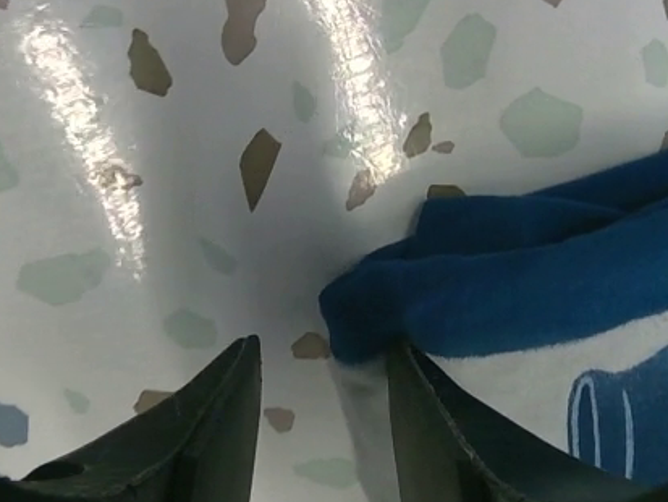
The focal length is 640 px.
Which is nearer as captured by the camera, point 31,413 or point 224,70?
point 224,70

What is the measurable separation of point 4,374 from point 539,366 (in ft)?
0.425

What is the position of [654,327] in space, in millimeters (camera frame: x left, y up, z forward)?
(-74, -18, 146)

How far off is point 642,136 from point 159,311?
4.96 inches

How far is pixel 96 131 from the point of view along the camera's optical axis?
5.31 inches

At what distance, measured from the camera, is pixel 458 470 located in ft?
0.250

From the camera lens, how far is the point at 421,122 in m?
0.146

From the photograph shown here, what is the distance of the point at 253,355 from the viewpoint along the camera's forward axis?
0.132m

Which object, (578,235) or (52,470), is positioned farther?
(578,235)

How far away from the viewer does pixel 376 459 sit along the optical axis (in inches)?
7.11

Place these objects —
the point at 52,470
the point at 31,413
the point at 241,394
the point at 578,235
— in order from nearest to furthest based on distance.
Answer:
the point at 52,470, the point at 241,394, the point at 578,235, the point at 31,413

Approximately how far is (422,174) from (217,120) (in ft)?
0.161

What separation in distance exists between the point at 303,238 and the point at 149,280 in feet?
0.124

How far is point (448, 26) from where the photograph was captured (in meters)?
0.138

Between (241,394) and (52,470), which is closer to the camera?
(52,470)

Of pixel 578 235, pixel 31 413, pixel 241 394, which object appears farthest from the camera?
pixel 31 413

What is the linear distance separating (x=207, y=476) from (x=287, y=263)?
0.243 ft

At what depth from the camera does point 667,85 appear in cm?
15.2

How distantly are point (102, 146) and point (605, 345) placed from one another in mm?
121

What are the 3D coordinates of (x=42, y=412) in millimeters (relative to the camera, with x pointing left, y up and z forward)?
(75, -42, 161)

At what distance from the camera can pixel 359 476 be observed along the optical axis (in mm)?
188

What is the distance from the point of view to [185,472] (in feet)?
0.250

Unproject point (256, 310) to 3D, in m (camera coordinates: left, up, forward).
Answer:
(0.019, -0.015, 0.159)
